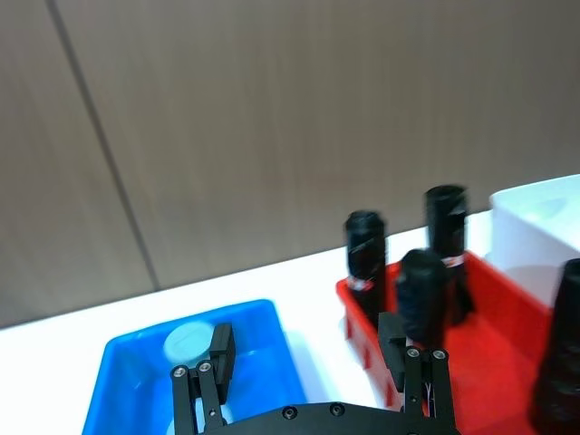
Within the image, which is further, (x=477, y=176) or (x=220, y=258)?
(x=477, y=176)

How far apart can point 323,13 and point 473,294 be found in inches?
15.31

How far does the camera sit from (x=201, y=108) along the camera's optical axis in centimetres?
44.9

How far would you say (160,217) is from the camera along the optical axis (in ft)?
1.618

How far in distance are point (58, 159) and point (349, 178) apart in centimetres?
39.0

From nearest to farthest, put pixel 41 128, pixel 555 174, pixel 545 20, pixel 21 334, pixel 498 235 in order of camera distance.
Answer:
pixel 41 128 → pixel 498 235 → pixel 21 334 → pixel 545 20 → pixel 555 174

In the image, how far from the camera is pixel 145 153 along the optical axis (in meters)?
0.454

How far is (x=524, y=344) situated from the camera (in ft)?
1.202

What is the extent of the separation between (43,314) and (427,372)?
21.57 inches

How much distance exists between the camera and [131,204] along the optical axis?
0.475m

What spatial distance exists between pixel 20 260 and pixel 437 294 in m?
0.505

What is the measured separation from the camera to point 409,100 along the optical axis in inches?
20.49

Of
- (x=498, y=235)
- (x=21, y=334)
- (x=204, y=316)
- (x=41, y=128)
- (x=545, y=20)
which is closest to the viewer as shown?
(x=204, y=316)

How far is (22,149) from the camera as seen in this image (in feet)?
1.355

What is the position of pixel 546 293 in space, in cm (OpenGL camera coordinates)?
(28.3, -8.8, -39.4)

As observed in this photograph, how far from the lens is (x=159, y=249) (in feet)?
1.682

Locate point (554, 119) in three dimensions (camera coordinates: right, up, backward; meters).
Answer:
(0.449, 0.162, -0.605)

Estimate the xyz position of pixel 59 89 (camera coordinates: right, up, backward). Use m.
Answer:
(-0.262, 0.141, -0.399)

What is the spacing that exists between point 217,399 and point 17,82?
1.382 feet

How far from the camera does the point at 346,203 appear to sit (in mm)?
567

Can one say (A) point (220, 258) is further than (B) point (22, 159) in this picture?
Yes

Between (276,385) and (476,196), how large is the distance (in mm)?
485

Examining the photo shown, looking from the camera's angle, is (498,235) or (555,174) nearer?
(498,235)
